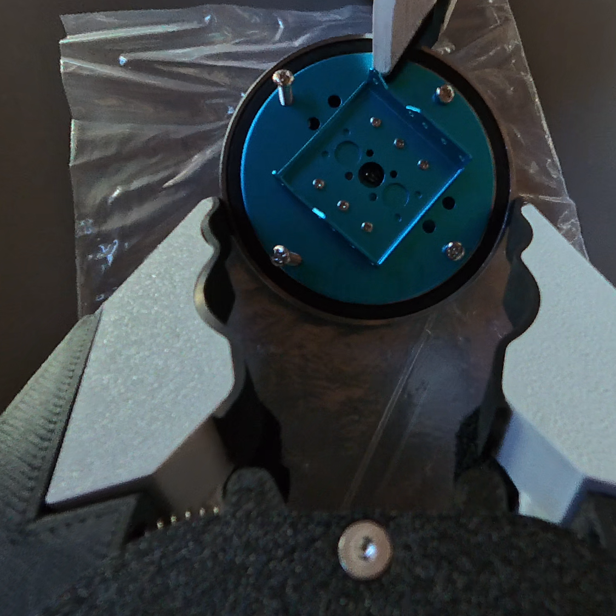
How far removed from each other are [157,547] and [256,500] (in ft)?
0.039

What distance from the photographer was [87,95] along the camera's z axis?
0.514 ft

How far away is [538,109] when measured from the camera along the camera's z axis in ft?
0.534

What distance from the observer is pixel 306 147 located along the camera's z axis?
0.129 meters

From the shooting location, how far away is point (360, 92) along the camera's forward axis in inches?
5.20

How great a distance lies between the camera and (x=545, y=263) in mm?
93

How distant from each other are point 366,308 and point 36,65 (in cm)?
14.1

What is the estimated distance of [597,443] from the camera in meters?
0.062

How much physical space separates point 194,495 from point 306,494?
0.073 metres

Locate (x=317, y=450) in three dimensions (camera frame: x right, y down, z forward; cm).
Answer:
(0.5, 4.2, 14.2)

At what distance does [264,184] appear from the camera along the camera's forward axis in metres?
0.134

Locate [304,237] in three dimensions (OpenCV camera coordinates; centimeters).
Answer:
(0.0, -2.2, 13.4)

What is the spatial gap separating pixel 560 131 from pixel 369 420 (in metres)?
0.138

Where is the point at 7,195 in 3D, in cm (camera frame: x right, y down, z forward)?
(-9.2, -3.7, 15.1)

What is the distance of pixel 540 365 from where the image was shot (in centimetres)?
7.3

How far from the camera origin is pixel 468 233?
0.132m
